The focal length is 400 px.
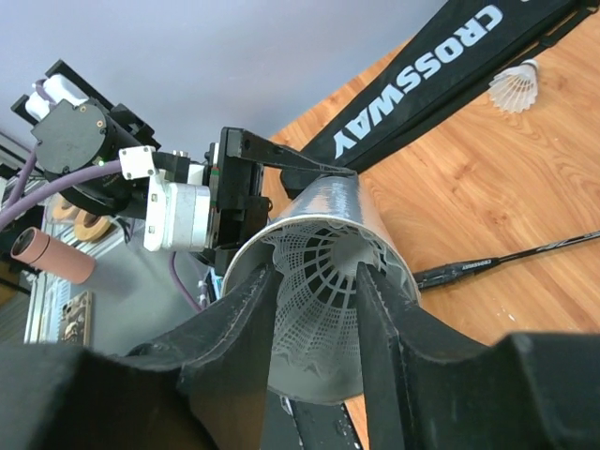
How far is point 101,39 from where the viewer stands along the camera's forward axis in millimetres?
632

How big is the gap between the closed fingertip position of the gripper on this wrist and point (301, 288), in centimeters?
3.5

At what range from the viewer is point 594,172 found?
454 millimetres

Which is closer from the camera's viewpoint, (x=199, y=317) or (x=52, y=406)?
(x=52, y=406)

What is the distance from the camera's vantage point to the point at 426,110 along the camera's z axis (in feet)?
2.017

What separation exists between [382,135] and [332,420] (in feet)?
1.372

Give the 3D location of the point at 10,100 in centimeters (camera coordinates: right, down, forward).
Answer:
(-46.0, -19.8, 65.4)

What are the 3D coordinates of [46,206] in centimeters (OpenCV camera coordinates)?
(-66.6, -4.8, 108.0)

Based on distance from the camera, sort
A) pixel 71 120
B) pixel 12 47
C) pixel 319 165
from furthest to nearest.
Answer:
pixel 12 47, pixel 319 165, pixel 71 120

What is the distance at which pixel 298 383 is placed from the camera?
0.144 meters

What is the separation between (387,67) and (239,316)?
0.703 meters

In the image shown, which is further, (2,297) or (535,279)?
(2,297)

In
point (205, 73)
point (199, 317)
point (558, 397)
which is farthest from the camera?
point (205, 73)

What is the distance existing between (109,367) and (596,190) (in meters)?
0.542

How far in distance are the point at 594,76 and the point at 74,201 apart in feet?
2.048

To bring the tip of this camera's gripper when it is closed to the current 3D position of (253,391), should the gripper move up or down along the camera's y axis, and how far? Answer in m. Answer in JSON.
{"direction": "down", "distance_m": 0.025}

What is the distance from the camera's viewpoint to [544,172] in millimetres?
484

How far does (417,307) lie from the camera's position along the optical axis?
0.097 m

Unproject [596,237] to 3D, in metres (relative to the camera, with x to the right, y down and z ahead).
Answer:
(0.321, 0.014, 0.418)

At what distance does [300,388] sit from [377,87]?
0.642 m

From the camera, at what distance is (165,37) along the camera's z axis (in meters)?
0.657

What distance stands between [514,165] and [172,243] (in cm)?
44.9

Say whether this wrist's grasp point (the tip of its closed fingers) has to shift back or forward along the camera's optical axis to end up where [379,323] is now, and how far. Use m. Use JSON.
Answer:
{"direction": "back", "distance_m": 0.060}

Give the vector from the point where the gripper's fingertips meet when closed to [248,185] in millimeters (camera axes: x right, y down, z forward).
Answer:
(-43, -51, 190)

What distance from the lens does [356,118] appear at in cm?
68.5

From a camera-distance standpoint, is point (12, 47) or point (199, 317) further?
point (12, 47)

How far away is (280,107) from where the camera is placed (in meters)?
0.812
